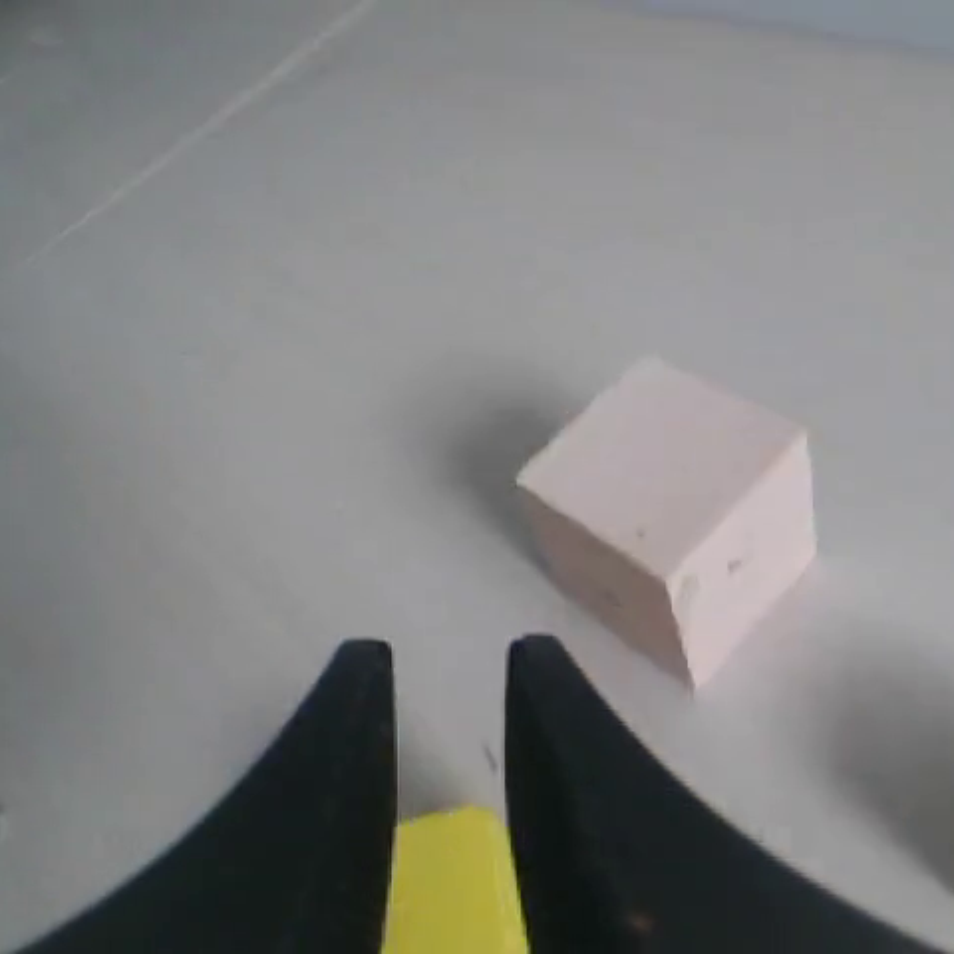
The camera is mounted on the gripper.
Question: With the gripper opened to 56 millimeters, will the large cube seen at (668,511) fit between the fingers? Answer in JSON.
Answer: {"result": false}

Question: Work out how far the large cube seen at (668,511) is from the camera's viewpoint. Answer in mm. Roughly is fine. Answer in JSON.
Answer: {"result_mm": 366}

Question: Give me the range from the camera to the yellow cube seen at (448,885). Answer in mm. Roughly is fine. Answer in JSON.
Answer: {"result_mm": 325}

